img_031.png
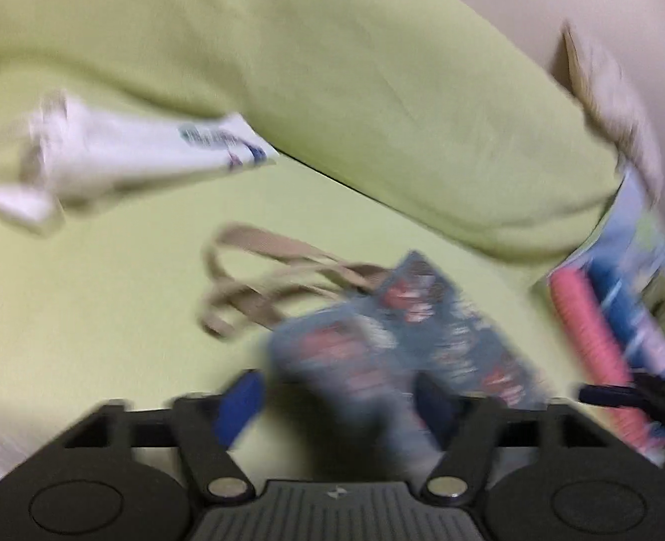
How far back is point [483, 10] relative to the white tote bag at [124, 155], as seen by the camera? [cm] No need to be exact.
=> 37
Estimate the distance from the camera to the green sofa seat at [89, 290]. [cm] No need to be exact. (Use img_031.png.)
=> 25
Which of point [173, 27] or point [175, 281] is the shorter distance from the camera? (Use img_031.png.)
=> point [175, 281]
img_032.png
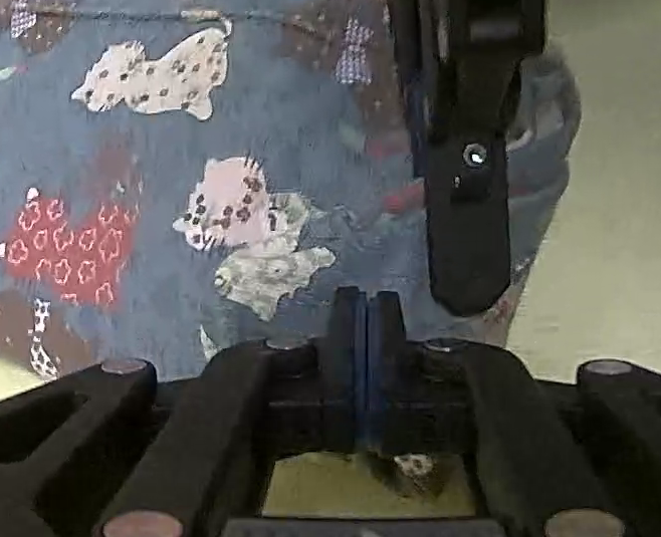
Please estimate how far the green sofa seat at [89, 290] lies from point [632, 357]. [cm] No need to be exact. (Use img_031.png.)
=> 87
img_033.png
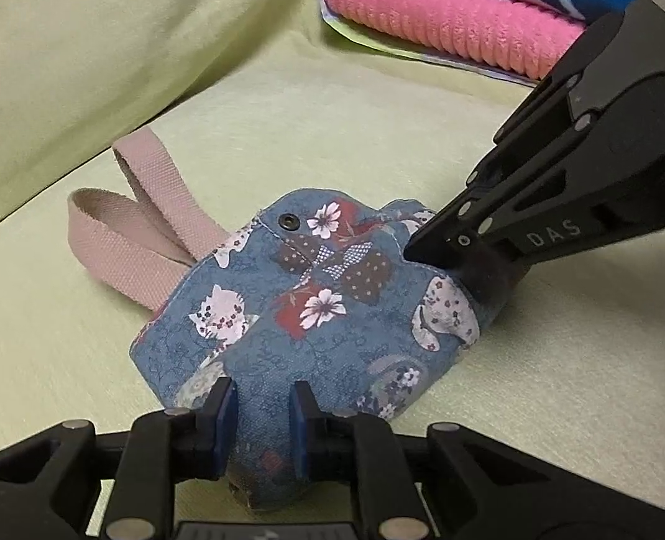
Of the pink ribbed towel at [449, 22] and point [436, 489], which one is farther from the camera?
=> pink ribbed towel at [449, 22]
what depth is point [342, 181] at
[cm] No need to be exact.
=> 33
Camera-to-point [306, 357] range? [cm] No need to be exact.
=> 16
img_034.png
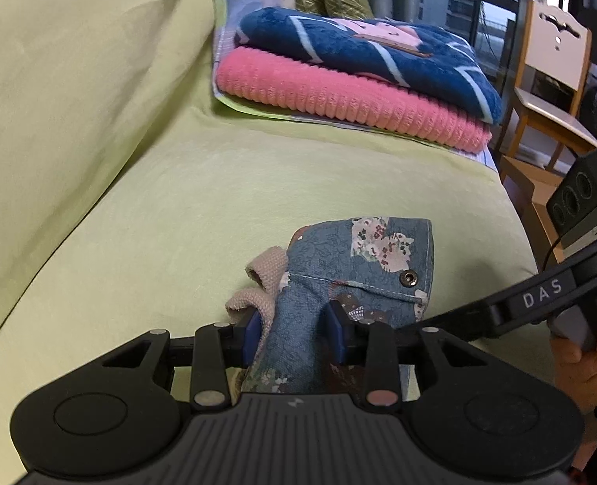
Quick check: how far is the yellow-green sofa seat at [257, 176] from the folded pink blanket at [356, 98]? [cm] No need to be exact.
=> 21
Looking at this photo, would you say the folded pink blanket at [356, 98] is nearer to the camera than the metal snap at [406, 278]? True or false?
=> false
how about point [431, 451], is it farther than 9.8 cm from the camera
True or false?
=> false
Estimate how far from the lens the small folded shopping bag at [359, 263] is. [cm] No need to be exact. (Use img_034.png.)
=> 18
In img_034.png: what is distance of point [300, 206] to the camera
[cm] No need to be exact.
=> 30
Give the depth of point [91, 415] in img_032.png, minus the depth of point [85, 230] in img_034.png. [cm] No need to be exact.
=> -20
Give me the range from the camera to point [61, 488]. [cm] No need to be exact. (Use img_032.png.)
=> 7
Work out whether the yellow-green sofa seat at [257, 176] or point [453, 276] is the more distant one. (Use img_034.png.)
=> yellow-green sofa seat at [257, 176]
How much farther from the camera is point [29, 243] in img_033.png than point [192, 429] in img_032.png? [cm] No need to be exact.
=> 25
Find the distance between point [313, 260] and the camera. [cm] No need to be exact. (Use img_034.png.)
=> 18
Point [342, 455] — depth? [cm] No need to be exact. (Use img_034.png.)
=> 4
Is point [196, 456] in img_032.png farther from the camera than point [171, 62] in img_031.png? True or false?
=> false
